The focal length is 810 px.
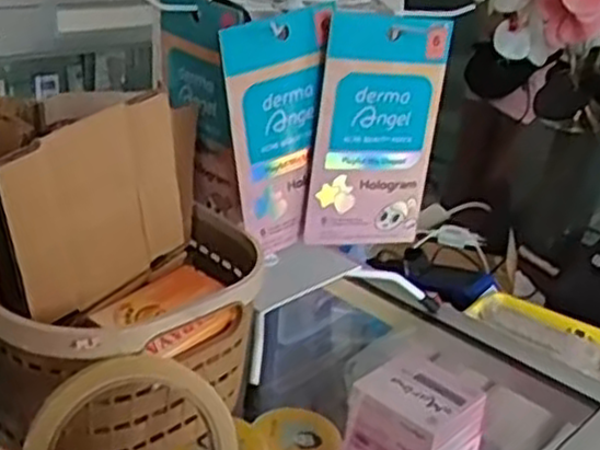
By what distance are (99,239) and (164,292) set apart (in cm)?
5.5

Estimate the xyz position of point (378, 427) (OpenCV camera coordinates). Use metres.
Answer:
(0.058, 0.150, 0.603)

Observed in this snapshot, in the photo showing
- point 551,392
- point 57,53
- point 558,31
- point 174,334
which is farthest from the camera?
point 57,53

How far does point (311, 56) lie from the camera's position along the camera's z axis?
47.2 centimetres

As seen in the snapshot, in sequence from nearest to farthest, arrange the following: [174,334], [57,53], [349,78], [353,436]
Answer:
[174,334] → [349,78] → [353,436] → [57,53]

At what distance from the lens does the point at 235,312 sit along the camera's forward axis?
441 mm

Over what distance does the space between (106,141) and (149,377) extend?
11.6 centimetres

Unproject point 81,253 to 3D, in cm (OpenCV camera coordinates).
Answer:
(-11.0, 1.4, 41.1)

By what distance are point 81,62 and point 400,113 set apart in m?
1.714

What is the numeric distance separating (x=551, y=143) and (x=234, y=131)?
0.945 metres

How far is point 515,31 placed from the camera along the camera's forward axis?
1195mm

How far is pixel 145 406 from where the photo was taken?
0.414 metres

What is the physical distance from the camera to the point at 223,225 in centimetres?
49.9

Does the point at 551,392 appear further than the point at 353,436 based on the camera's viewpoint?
No

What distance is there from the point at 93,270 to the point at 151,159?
6.5 centimetres

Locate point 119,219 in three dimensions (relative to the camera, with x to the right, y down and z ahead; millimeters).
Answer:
(-93, -3, 424)

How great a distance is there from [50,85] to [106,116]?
5.518 feet

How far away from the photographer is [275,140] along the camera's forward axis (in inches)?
18.73

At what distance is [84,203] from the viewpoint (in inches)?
15.83

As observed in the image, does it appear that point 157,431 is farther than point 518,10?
No

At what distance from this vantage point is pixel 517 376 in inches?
22.50

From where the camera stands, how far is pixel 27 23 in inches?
72.32

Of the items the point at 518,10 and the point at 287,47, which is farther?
the point at 518,10
